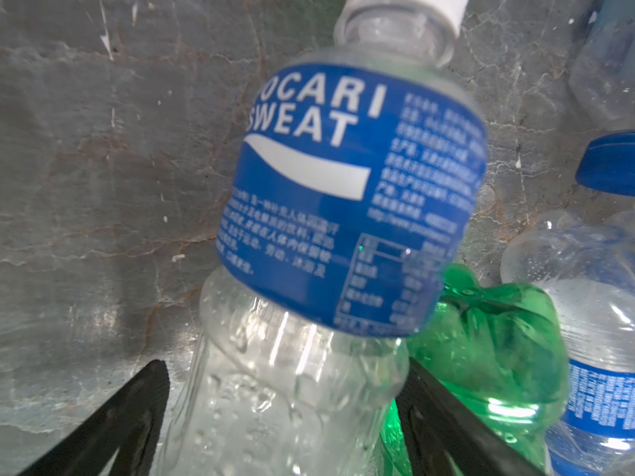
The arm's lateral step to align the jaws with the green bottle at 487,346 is 6.9 centimetres to the right.
